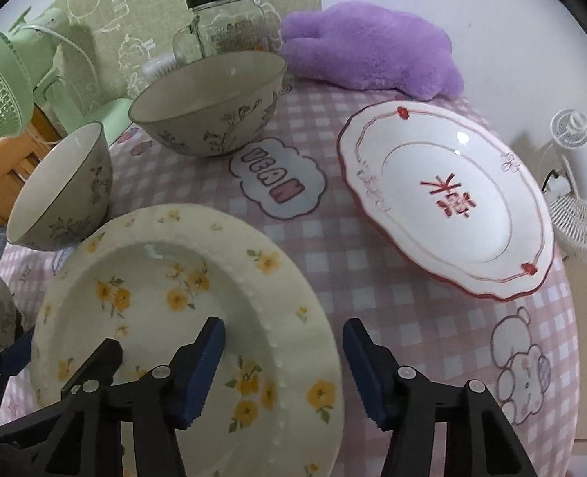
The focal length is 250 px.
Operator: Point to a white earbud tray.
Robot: Not visible.
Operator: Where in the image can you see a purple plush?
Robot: 372,52
